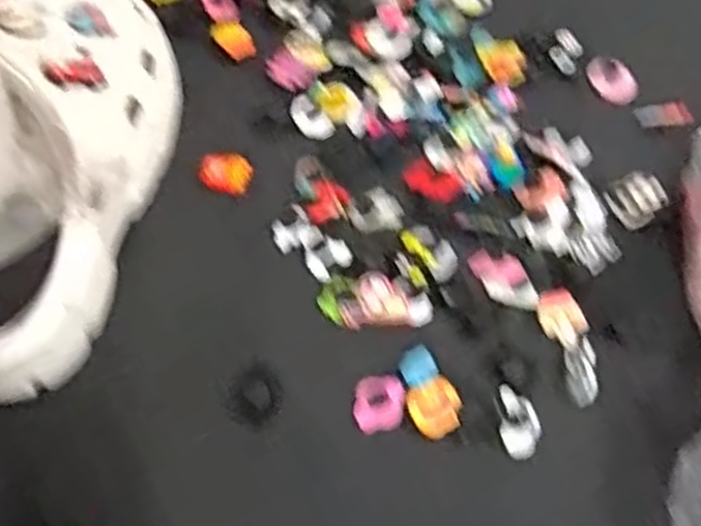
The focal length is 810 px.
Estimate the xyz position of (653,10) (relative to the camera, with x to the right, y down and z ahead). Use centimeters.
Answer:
(21.0, -17.4, 55.7)

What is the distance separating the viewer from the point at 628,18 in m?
0.555

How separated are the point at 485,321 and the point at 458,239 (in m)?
0.050

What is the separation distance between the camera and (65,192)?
364 mm

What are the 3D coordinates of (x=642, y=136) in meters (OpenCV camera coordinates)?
(0.180, -0.078, 0.498)

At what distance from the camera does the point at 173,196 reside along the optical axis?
467 millimetres

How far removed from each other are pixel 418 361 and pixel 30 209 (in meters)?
0.198

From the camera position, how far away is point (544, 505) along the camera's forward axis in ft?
1.459

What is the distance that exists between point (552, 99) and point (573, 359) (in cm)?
17.6

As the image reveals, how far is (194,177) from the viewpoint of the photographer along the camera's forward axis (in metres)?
0.467

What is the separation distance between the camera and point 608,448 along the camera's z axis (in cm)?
44.0

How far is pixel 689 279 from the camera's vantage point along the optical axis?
417 mm

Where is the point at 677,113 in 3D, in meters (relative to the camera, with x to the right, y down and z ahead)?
(0.199, -0.091, 0.490)

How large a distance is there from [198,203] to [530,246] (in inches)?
7.56

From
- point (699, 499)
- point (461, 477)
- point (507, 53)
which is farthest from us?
point (507, 53)

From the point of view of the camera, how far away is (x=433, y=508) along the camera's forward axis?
0.464 m

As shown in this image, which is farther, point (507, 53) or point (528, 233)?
point (507, 53)

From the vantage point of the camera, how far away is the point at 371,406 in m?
0.403

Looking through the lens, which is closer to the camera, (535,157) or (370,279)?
(370,279)

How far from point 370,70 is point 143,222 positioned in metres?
0.169

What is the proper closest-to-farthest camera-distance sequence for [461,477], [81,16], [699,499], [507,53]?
1. [699,499]
2. [81,16]
3. [461,477]
4. [507,53]

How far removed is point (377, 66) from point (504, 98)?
3.23 inches

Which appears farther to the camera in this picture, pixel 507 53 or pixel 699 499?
pixel 507 53
